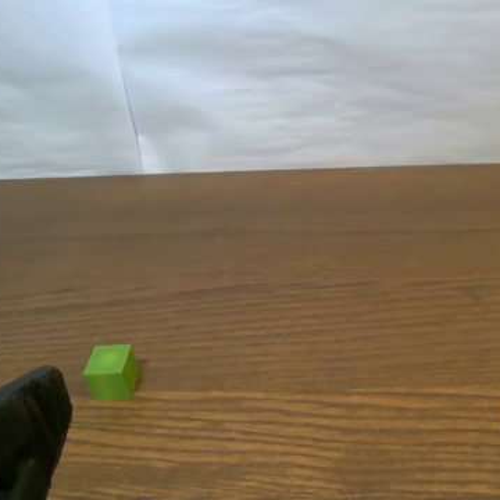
- Still short of the green cube @ 113,367 after the jaws advance 12 centimetres straight ahead?
- Yes
- How much do the fingers need to go left or right to get in line with the green cube @ 113,367? Use centimeters. Spell it out.
- Twelve centimetres to the left
